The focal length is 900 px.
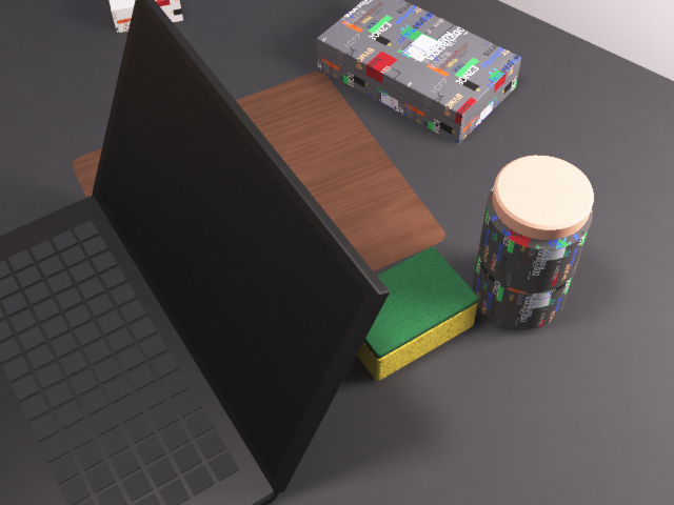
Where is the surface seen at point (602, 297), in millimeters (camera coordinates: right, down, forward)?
(212, 36, 720)

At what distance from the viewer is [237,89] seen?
871mm

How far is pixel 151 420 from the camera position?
64.9 centimetres

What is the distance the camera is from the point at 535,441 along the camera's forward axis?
64.7cm

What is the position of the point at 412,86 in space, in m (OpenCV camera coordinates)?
(0.068, -0.150, 0.814)

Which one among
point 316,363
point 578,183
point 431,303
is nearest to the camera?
point 316,363

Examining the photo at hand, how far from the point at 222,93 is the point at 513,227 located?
0.706 feet

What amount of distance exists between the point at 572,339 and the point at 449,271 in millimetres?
110

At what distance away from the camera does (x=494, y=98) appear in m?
0.83

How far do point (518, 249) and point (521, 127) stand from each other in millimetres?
245

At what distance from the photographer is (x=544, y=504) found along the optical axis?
619 mm

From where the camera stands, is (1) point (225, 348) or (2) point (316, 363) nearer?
(2) point (316, 363)

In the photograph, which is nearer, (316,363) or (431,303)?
(316,363)

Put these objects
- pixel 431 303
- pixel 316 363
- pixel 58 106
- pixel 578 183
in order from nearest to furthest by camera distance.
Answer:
pixel 316 363 < pixel 578 183 < pixel 431 303 < pixel 58 106

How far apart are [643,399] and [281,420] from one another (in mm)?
273

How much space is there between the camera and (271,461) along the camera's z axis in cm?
61.1

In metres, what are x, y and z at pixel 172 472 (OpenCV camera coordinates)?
(-0.114, 0.152, 0.623)

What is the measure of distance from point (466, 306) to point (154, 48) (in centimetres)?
29.6

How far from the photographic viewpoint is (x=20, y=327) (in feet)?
2.29

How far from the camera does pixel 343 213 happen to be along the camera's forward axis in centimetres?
77.7

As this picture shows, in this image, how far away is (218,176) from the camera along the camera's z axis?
610 millimetres

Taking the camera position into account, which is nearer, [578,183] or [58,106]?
[578,183]

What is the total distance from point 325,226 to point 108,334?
250mm
